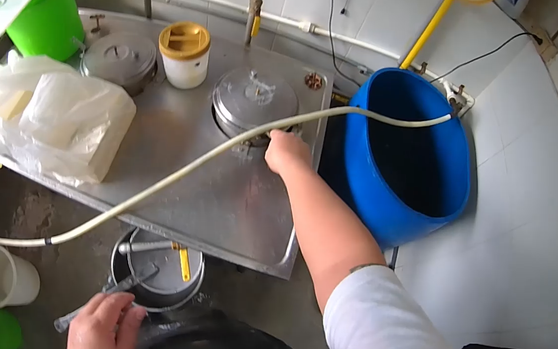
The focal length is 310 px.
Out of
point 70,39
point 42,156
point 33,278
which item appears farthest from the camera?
point 33,278

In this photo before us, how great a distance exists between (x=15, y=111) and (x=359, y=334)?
3.057 ft

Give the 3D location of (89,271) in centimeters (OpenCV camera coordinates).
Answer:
(-95.6, 51.7, 130.0)

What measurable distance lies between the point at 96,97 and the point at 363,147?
2.422 feet

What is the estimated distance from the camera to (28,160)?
20.06 inches

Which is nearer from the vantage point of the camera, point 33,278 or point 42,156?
point 42,156

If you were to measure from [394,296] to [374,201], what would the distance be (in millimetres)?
599

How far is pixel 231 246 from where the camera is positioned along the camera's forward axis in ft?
2.38

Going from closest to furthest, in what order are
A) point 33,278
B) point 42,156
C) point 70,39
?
point 42,156 → point 70,39 → point 33,278

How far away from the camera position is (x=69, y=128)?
2.003ft

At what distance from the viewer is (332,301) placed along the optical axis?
330 millimetres

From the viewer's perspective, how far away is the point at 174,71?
0.77 metres

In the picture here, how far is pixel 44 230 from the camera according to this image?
1.27m

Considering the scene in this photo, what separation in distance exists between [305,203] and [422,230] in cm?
67.5

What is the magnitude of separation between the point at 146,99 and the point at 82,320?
70.1 cm

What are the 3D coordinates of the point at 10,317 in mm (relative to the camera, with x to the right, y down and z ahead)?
(-1235, 714, 914)

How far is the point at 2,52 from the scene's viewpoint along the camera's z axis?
83.3 centimetres

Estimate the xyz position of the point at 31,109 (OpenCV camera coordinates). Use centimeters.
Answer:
(-57.8, -16.3, 54.1)

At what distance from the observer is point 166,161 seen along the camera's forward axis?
0.76 metres

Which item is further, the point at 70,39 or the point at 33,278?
the point at 33,278

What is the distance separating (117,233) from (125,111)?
2.900ft

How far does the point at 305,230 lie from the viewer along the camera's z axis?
0.47 metres
